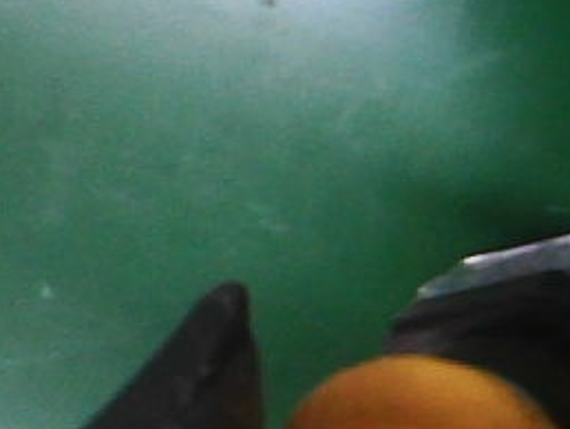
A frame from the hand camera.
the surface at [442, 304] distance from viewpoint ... 15.7 cm
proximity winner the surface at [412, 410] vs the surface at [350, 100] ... The surface at [412, 410]
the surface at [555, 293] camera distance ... 14.8 cm
